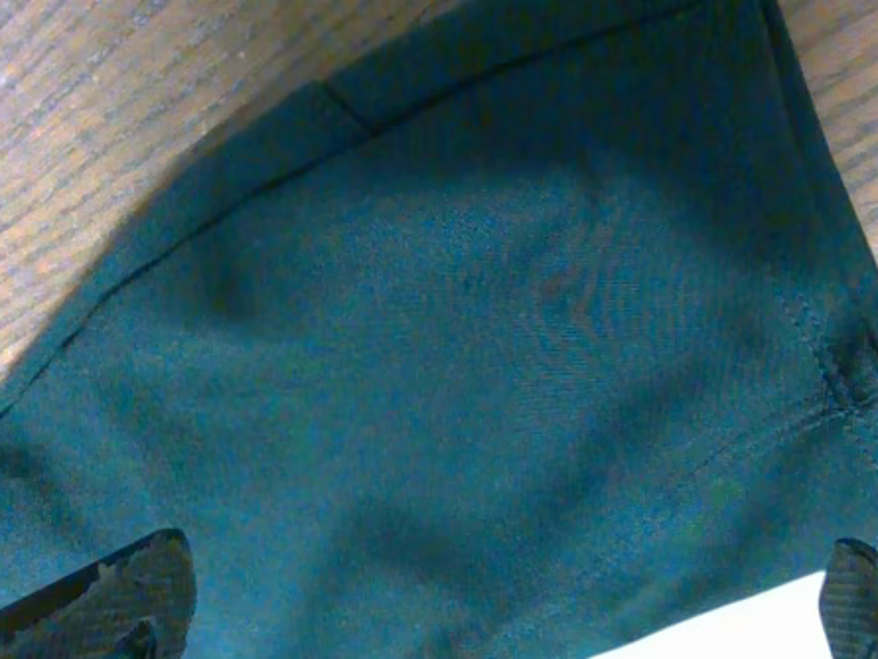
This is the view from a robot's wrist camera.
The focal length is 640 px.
forward gripper travel left to the black cloth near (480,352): 4.5 cm.
the black cloth lateral displacement relative to the gripper: 0.6 cm left.
